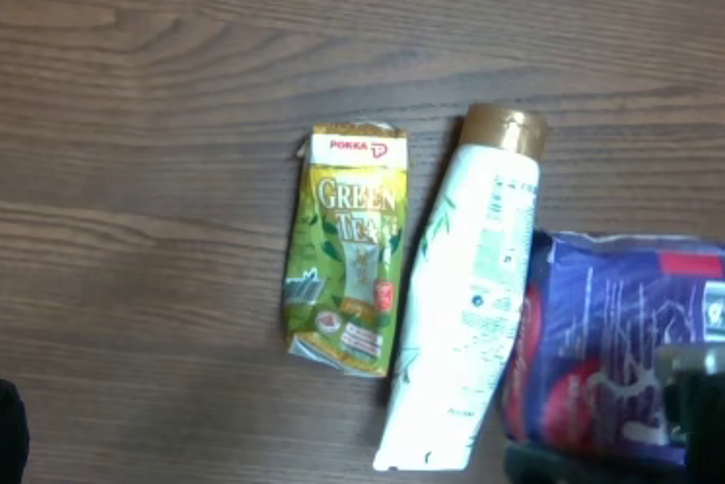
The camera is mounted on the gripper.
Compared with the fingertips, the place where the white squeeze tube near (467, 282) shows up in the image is higher.
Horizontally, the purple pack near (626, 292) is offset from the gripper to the right.
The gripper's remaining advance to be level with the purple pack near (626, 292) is 20.8 centimeters.
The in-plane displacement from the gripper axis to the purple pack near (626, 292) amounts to 15.0 centimeters right and 12.2 centimeters down.
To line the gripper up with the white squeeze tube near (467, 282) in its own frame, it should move 6.7 centimeters right and 12.6 centimeters down.
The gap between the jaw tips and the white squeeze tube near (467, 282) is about 26.4 centimeters.
